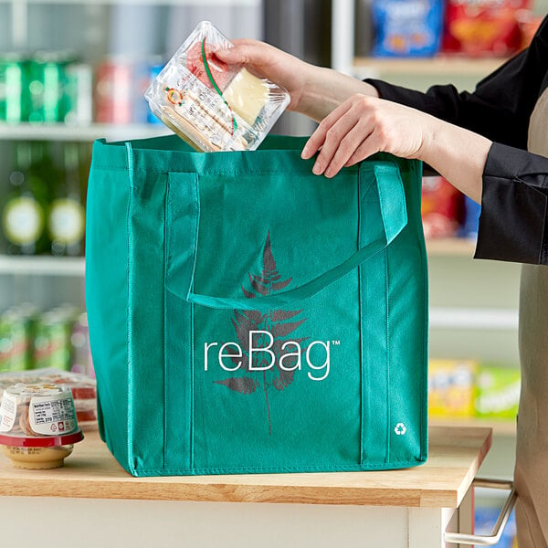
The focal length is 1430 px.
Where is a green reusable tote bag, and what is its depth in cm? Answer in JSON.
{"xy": [256, 309], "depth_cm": 136.2}
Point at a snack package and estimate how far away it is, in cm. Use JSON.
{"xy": [215, 96], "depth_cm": 142.9}
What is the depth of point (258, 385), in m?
1.379
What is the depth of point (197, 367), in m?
1.378
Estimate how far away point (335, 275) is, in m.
1.364
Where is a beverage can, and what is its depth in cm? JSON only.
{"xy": [113, 92], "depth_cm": 261.2}
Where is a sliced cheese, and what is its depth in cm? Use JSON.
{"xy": [247, 95], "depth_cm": 145.7}
